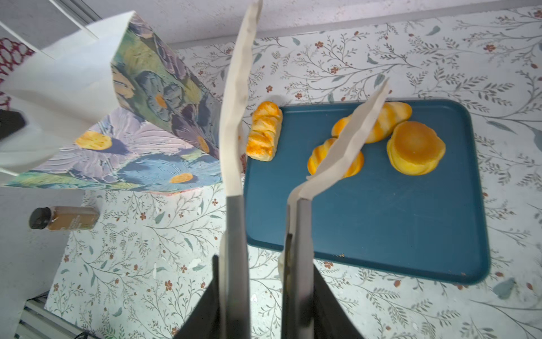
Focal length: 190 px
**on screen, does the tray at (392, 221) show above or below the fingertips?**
above

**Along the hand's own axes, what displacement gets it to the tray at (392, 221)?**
right by 7.9 inches; down by 5.0 inches; forward by 6.7 inches

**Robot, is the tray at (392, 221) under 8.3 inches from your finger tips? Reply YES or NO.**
NO

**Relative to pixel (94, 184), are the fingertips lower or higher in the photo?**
lower

